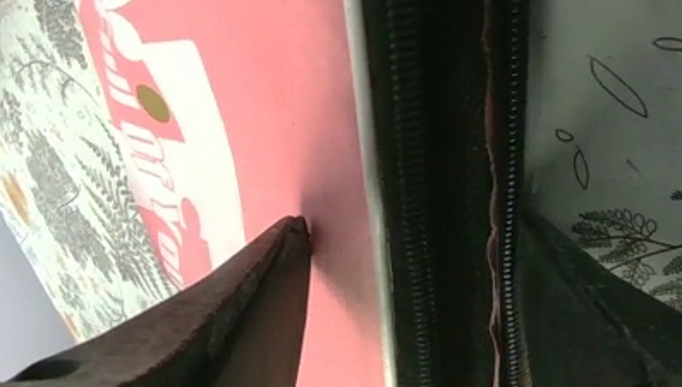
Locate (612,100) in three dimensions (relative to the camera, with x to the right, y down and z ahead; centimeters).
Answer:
(4.5, -1.5, 11.7)

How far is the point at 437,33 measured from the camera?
0.126 meters

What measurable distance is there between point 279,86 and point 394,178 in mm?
32

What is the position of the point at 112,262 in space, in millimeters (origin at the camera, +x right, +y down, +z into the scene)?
(-134, 40, 458)

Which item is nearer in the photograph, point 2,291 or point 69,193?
point 69,193

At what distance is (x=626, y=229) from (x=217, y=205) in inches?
4.47

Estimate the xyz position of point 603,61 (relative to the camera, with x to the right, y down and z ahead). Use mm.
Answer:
(42, -21, 115)

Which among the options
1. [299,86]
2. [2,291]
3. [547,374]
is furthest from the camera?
[2,291]

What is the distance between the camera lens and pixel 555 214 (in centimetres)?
14.1

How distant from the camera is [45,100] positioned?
1.332 feet

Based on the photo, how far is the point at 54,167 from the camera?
465 mm

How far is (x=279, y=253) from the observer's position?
12.5 cm

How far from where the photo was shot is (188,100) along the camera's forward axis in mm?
192

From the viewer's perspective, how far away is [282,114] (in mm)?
155

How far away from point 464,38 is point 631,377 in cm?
6.9

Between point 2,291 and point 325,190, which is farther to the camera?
point 2,291

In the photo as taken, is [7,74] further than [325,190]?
Yes

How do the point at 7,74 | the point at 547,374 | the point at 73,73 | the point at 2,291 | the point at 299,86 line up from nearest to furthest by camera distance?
the point at 547,374
the point at 299,86
the point at 73,73
the point at 7,74
the point at 2,291

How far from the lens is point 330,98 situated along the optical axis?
13.8 centimetres

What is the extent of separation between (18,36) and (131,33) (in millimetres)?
213

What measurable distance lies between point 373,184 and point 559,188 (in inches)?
1.37

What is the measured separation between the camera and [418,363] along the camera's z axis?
16.1 centimetres

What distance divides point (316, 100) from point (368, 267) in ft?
0.116
